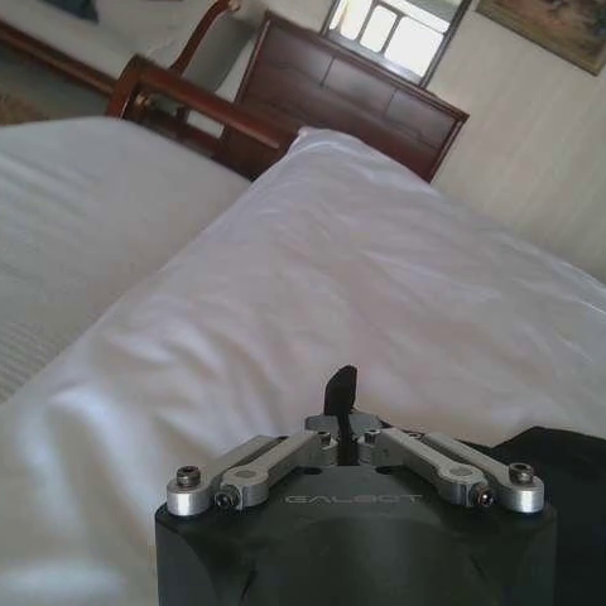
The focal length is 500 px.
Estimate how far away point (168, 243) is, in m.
0.75
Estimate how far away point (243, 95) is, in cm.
265.4
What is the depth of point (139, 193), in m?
0.85
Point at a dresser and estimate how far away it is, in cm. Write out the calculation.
Location: (304, 81)
Edges: (252, 58), (450, 146)
Size in pixels = sqrt((450 - 252)^2 + (146 - 58)^2) = 217 px
Actual size: about 113.8 cm
Distance from the camera = focal length * actual size / size in pixels = 500 * 113.8 / 217 = 262.2 cm
